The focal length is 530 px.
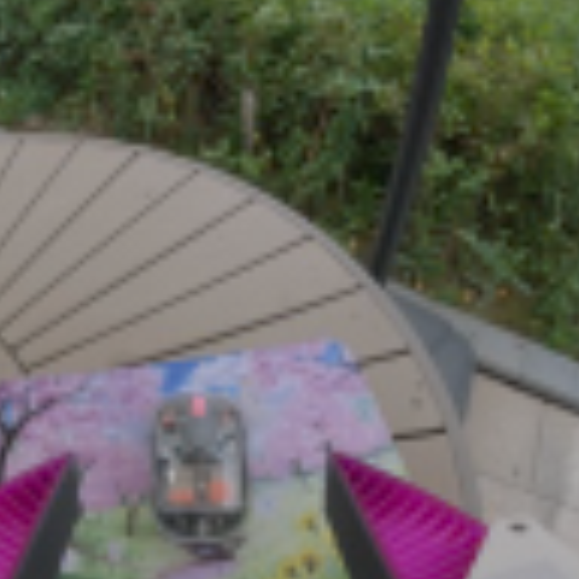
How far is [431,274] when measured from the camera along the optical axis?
161.9cm

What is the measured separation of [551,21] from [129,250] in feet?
5.71

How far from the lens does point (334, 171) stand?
1.63 meters

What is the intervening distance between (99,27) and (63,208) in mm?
1756

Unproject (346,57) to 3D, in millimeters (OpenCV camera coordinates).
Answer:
(187, -677, 1450)

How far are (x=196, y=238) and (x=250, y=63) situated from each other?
1.38 meters

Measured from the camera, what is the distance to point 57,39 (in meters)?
1.95

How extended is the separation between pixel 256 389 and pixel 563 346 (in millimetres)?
1479

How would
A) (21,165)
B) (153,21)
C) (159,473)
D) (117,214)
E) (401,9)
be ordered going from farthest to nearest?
(153,21), (401,9), (21,165), (117,214), (159,473)

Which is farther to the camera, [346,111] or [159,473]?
[346,111]

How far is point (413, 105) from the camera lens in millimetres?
803

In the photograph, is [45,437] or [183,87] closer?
[45,437]

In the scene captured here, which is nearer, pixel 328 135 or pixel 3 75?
pixel 328 135

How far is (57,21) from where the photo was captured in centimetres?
197.2

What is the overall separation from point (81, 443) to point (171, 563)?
100 millimetres

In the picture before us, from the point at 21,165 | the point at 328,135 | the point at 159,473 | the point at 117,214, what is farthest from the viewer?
the point at 328,135

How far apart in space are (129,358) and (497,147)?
140.8 centimetres

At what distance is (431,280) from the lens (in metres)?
1.62

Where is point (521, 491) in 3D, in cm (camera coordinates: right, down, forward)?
(62.6, 52.5, 121.4)

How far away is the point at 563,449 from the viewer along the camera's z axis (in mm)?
1319

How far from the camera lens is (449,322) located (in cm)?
146.0

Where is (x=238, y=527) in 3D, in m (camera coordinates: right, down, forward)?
(-0.026, 0.141, 0.289)

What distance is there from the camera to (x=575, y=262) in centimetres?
152.8
